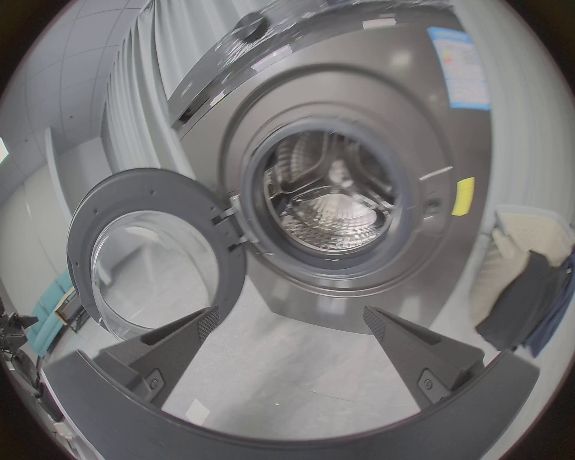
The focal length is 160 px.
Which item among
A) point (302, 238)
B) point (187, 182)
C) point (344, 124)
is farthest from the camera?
point (302, 238)

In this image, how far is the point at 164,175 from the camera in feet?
0.752

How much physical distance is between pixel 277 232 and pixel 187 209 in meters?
0.213

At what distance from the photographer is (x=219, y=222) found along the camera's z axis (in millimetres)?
317

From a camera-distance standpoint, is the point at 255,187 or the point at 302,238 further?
the point at 302,238

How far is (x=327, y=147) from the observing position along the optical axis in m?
0.457

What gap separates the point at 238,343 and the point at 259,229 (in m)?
0.541

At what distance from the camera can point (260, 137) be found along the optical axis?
23.0cm

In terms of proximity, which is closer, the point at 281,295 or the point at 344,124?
the point at 344,124

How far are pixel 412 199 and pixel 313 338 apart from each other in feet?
1.783

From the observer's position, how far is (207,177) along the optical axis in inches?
13.55

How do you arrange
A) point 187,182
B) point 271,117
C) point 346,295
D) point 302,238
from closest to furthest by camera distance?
point 271,117
point 187,182
point 346,295
point 302,238

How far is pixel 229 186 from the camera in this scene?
0.323 meters

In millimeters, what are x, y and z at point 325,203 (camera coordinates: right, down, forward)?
(138, -96, 553)

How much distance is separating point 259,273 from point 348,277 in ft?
0.857

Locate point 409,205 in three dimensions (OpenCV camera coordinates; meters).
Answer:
(0.171, -0.034, 0.185)

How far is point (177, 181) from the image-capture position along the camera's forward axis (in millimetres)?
247

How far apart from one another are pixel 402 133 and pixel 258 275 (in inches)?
18.63

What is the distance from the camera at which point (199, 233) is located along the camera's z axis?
0.966ft

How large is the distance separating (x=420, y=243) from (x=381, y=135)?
0.580 ft

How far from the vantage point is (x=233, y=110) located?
0.729 ft

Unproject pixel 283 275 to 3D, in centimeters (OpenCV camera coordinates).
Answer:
(-1.1, 11.0, 36.7)
